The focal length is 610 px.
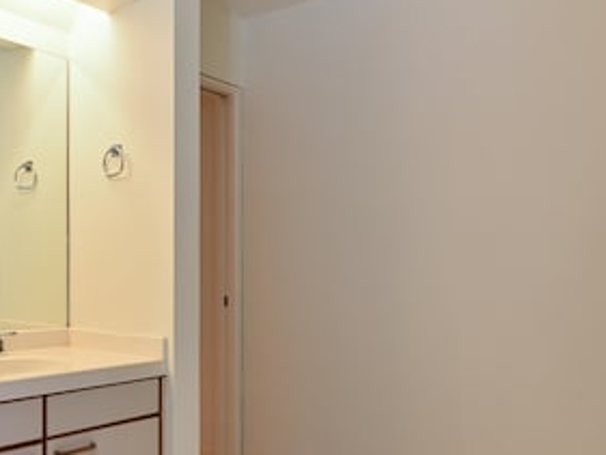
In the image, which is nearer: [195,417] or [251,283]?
[195,417]

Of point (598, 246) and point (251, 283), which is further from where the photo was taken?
point (251, 283)

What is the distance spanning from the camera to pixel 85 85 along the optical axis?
7.86 ft

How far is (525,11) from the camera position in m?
2.63

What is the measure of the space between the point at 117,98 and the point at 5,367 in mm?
1057

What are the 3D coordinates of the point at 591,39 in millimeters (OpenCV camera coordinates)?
(1055, -682, 2488)

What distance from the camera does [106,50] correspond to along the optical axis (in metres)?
2.33

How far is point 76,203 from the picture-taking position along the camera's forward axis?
7.83ft

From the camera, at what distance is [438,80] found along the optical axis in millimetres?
2801

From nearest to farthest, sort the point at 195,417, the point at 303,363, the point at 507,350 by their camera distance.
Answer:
the point at 195,417 < the point at 507,350 < the point at 303,363

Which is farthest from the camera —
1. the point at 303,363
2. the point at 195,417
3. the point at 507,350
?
the point at 303,363

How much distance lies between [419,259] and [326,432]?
974 mm

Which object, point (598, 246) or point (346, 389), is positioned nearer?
point (598, 246)

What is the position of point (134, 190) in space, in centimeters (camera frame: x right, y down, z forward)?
(-62, -13, 221)

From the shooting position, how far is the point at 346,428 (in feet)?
9.65

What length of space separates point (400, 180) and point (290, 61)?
2.93 feet

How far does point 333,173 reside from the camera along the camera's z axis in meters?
3.07

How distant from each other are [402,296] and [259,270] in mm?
815

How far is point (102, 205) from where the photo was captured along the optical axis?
2305 mm

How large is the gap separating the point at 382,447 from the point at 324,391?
1.26ft

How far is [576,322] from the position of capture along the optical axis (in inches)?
96.3

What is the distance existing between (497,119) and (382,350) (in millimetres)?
1108

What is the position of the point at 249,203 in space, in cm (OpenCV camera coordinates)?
(-31, -12, 334)
